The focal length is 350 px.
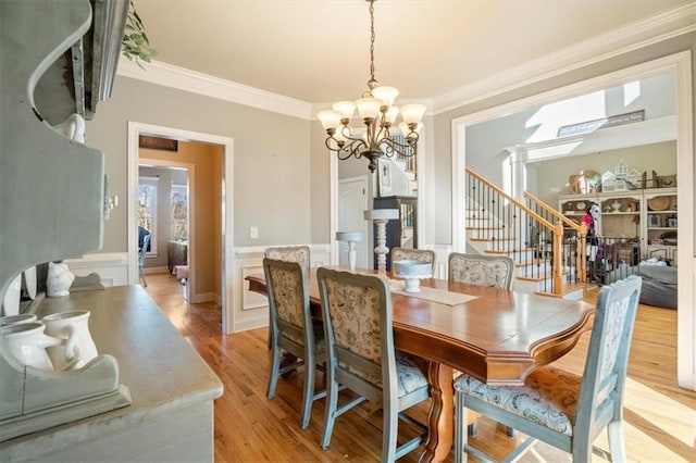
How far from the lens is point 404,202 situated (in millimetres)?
5117

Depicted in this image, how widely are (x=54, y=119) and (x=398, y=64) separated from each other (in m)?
2.83

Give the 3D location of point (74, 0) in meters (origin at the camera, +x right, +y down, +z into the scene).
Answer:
(-0.39, -0.33, 0.50)

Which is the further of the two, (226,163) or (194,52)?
(226,163)

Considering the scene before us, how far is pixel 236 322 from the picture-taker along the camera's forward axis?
3.86 m

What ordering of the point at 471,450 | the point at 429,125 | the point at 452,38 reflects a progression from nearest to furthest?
the point at 471,450 → the point at 452,38 → the point at 429,125

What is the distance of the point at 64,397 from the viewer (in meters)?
0.58

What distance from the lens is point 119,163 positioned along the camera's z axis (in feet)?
10.4

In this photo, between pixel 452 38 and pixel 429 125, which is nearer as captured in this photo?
pixel 452 38

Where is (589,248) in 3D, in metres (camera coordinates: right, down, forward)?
(4.62, 0.32, 6.65)

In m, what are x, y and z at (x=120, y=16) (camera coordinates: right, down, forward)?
(-0.50, -0.47, 0.77)

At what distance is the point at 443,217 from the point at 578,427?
121 inches

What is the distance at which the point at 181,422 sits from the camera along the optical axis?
677 mm

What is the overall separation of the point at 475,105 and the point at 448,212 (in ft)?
3.97

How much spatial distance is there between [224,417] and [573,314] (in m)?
2.03

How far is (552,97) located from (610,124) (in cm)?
488

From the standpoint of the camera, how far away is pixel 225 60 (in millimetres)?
3209

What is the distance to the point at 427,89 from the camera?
391cm

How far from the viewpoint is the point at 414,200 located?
17.0 feet

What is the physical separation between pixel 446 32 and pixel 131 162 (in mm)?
2974

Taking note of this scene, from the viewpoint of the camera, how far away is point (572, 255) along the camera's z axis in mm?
6914

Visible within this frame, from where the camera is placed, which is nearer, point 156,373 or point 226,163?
point 156,373

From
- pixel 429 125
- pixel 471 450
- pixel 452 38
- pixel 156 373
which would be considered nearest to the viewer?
pixel 156 373
